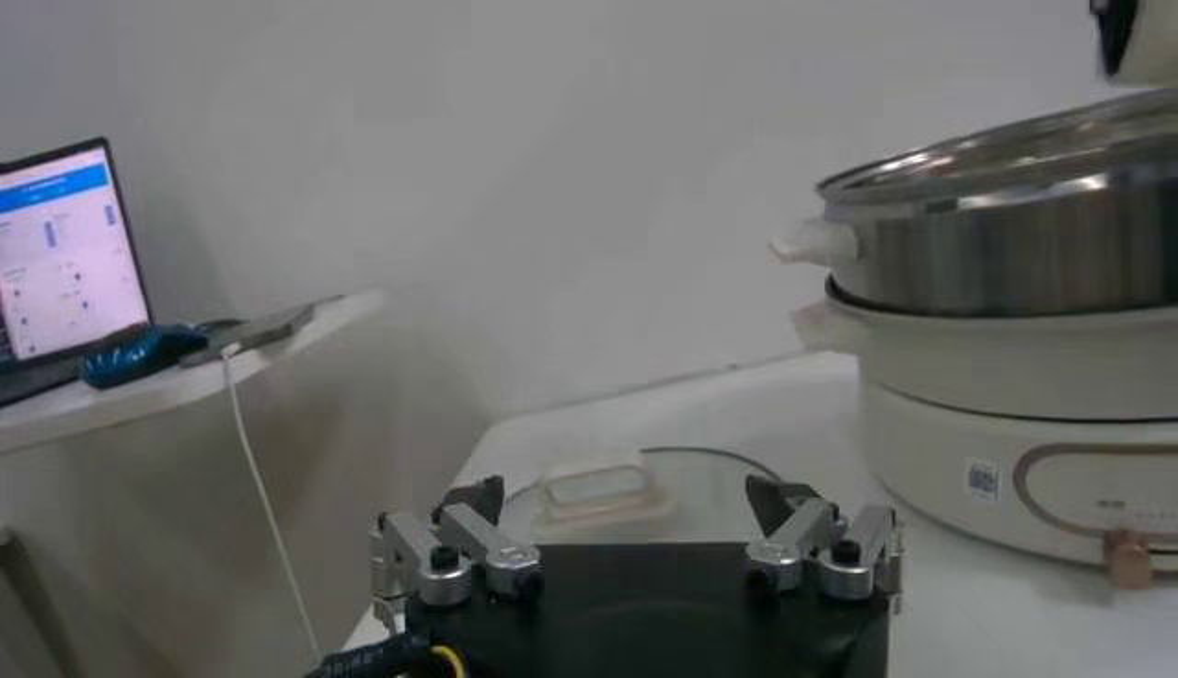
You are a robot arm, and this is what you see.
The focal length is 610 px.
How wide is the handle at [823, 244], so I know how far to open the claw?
0.050 m.

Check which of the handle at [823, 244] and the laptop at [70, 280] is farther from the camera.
The laptop.

